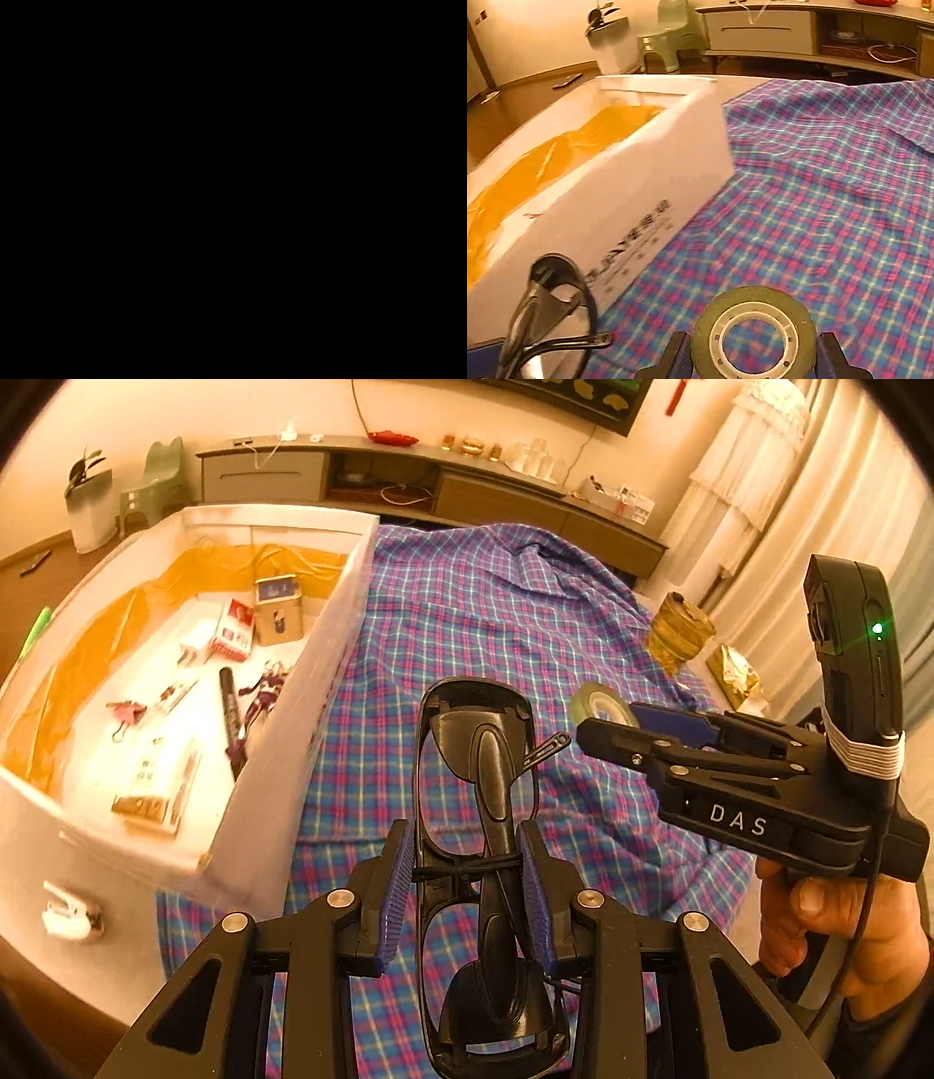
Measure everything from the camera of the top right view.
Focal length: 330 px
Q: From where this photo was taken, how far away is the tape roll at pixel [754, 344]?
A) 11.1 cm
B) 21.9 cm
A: B
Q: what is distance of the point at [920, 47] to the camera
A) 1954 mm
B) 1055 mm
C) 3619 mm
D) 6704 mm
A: B
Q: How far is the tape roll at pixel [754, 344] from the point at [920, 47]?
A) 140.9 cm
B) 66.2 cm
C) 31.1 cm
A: A
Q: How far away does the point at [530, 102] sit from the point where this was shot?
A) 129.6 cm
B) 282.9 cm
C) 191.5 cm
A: B
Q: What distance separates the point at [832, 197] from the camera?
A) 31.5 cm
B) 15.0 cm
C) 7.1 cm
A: A
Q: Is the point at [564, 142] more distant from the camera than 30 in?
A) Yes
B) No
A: B
